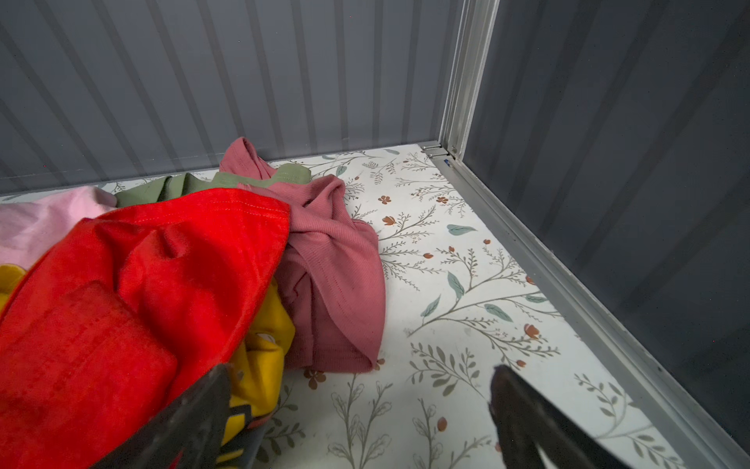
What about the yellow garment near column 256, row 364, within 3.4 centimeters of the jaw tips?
Nope

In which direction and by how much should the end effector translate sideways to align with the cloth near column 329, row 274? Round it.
Left 0.02 meters

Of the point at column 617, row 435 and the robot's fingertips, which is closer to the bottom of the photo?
The point at column 617, row 435

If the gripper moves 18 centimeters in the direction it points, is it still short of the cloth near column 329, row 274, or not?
Nope

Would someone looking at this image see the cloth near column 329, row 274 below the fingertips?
Nope

